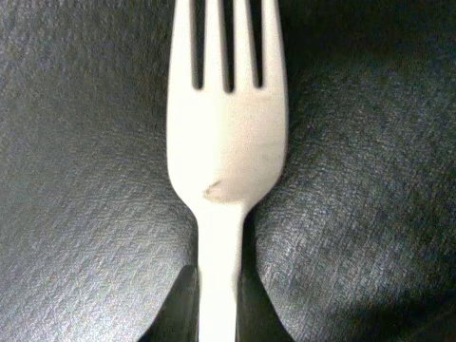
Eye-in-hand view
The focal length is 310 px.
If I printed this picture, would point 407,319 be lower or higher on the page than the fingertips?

Lower

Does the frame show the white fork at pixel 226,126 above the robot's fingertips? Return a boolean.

True

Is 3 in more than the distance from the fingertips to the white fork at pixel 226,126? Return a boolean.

True

